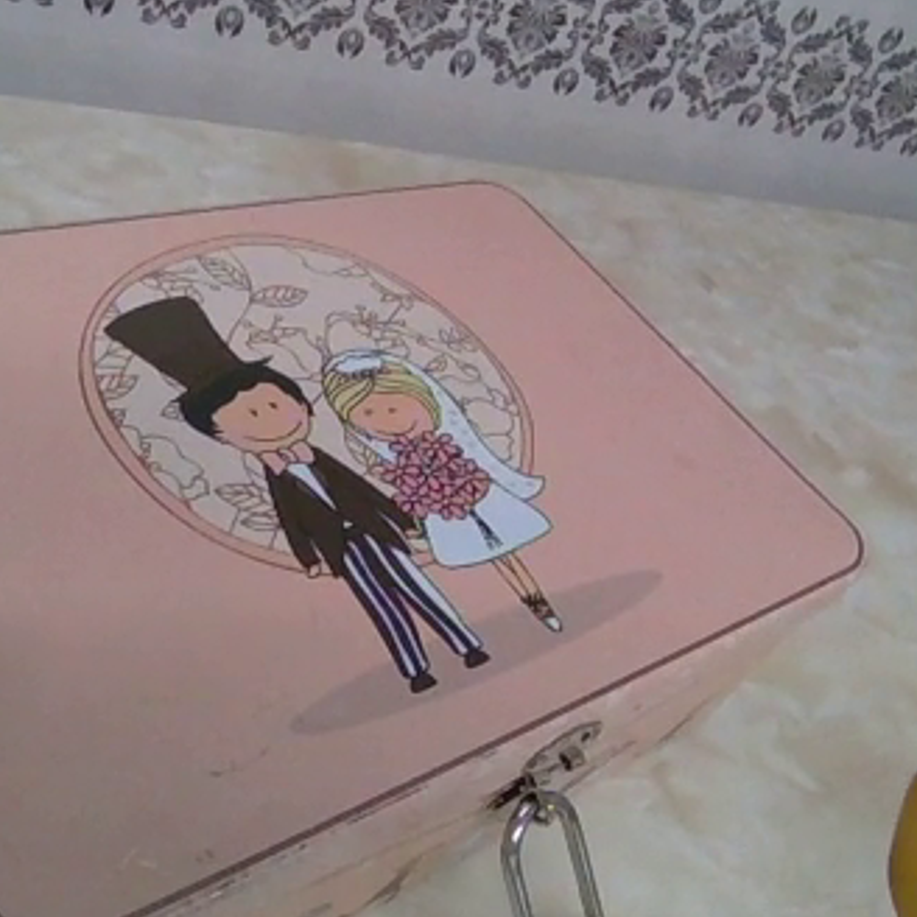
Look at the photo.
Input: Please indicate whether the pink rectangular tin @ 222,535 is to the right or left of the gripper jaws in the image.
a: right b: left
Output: b
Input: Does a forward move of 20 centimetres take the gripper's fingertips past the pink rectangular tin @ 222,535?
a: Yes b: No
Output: a
